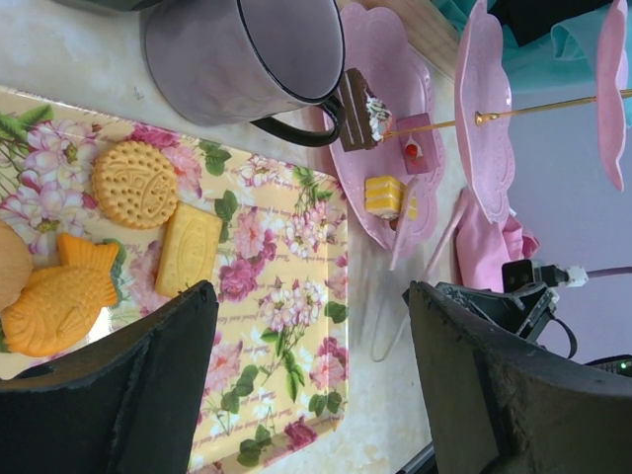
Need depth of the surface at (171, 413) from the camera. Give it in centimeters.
10.2 cm
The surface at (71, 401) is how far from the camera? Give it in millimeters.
60 mm
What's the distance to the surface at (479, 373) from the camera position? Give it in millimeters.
87 mm
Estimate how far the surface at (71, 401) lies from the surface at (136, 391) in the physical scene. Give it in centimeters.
2.3 cm
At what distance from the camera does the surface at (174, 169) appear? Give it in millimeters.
248 mm
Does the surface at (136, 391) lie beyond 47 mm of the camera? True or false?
true
